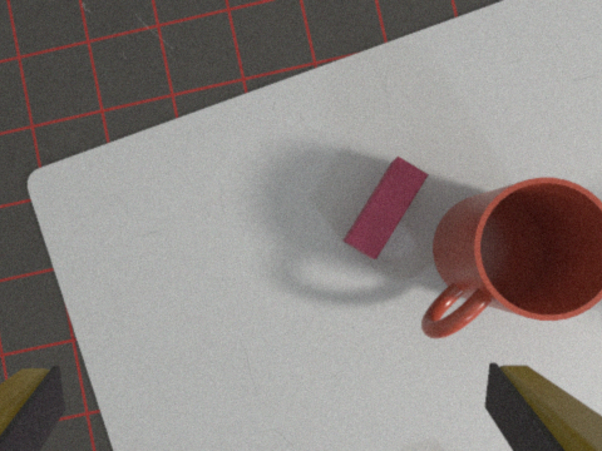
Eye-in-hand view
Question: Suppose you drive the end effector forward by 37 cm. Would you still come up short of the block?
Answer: no

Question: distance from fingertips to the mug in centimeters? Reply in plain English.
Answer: About 29.8 cm straight-line.

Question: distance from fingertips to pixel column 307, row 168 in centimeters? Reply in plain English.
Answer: Looks like 27.1 cm.

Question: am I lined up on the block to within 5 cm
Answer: no

